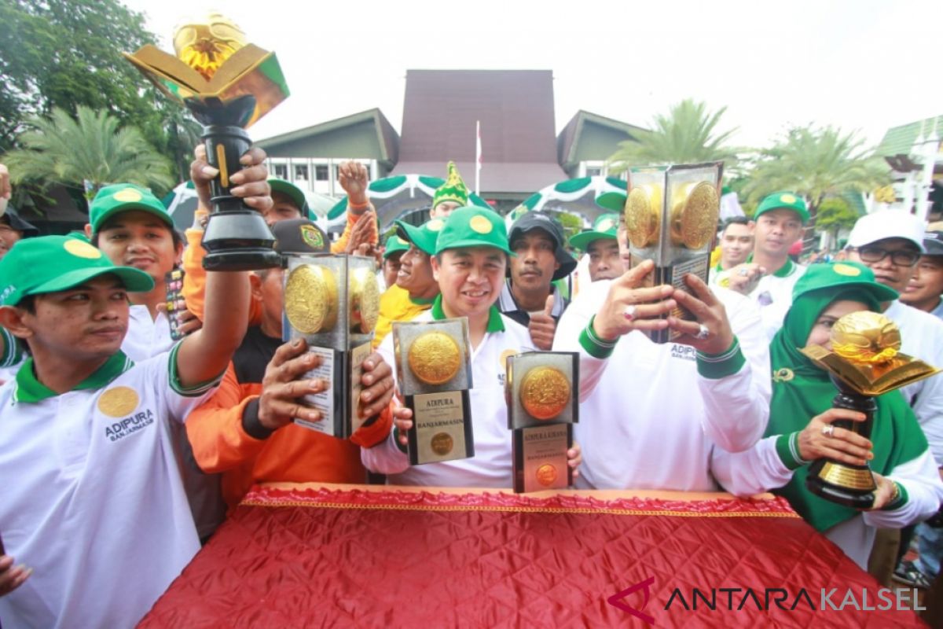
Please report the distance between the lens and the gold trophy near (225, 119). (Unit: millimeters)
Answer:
868 mm.
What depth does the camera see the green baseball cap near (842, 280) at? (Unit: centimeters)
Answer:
116.0 cm.
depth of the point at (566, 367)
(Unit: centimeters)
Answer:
99.5 cm.
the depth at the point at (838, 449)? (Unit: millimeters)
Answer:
963 mm.
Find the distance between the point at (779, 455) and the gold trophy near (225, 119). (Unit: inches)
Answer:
45.6 in.
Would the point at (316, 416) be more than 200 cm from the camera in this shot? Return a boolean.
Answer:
False
